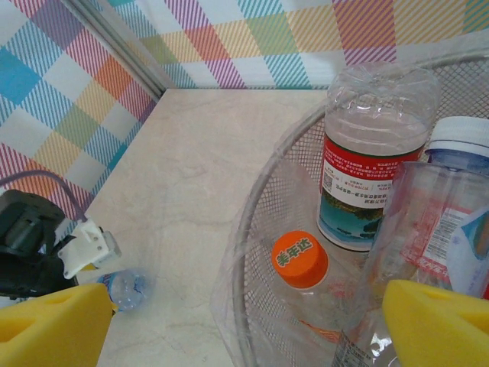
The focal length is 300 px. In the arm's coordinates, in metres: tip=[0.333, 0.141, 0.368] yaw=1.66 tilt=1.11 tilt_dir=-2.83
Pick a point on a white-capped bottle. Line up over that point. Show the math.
White-capped bottle: at (458, 153)
Spot straight below the gripper: (365, 366)
Offset right in the picture ≈ 0.091 m
Offset up in the picture ≈ 0.073 m
Picture right, in the arm's axes = (cos(yaw), sin(yaw)) = (cos(1.66), sin(1.66)) = (-0.089, 0.996)
Picture up, in the arm's axes = (-sin(yaw), cos(yaw)) = (-0.996, -0.089)
Move = offset right * picture right + offset up * picture up = 0.091 * (-0.089, 0.996) + 0.073 * (-0.996, -0.089) = (-0.081, 0.084) m
New position = tip + move = (0.333, 0.141) + (-0.081, 0.084) = (0.252, 0.225) m
Distance to move = sqrt((-0.081)^2 + 0.084^2) = 0.117 m
Lined up already (within 0.02 m)? 0.117 >= 0.02, so no
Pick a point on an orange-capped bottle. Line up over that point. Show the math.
Orange-capped bottle: at (299, 261)
Spot straight below the gripper: (365, 366)
Offset right in the picture ≈ 0.001 m
Offset up in the picture ≈ 0.037 m
Picture right, in the arm's axes = (cos(yaw), sin(yaw)) = (cos(1.66), sin(1.66)) = (-0.089, 0.996)
Picture up, in the arm's axes = (-sin(yaw), cos(yaw)) = (-0.996, -0.089)
Move = offset right * picture right + offset up * picture up = 0.001 * (-0.089, 0.996) + 0.037 * (-0.996, -0.089) = (-0.037, -0.002) m
New position = tip + move = (0.333, 0.141) + (-0.037, -0.002) = (0.296, 0.139) m
Distance to move = sqrt((-0.037)^2 + (-0.002)^2) = 0.037 m
Lined up already (within 0.02 m)? 0.037 >= 0.02, so no
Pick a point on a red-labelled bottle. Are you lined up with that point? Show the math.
Red-labelled bottle: at (374, 153)
Spot straight below the gripper: (365, 366)
Offset right in the picture ≈ 0.054 m
Offset up in the picture ≈ 0.090 m
Picture right, in the arm's axes = (cos(yaw), sin(yaw)) = (cos(1.66), sin(1.66)) = (-0.089, 0.996)
Picture up, in the arm's axes = (-sin(yaw), cos(yaw)) = (-0.996, -0.089)
Move = offset right * picture right + offset up * picture up = 0.054 * (-0.089, 0.996) + 0.090 * (-0.996, -0.089) = (-0.094, 0.046) m
New position = tip + move = (0.333, 0.141) + (-0.094, 0.046) = (0.239, 0.187) m
Distance to move = sqrt((-0.094)^2 + 0.046^2) = 0.105 m
Lined up (within 0.02 m)? 0.105 >= 0.02, so no
